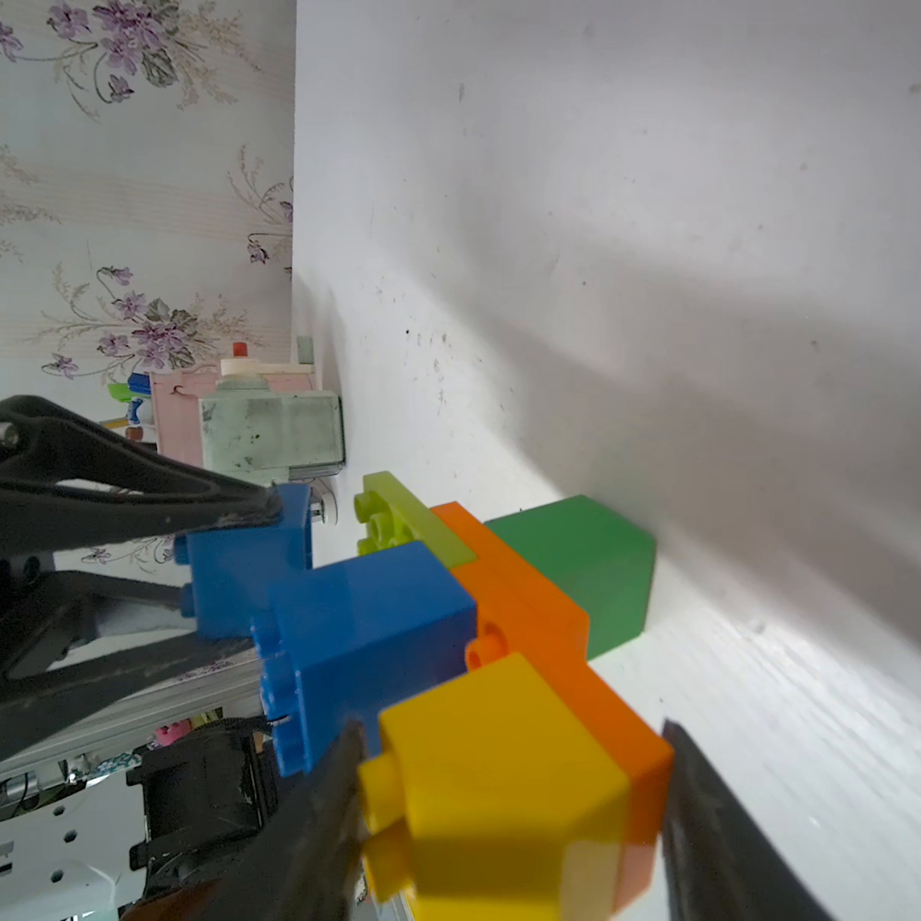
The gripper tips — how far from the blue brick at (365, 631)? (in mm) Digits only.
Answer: 34
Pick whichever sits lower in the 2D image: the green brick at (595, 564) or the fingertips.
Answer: the fingertips
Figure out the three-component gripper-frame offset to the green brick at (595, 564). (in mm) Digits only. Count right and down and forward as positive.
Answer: 23, -3, 48
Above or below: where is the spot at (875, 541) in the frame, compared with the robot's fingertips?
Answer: above
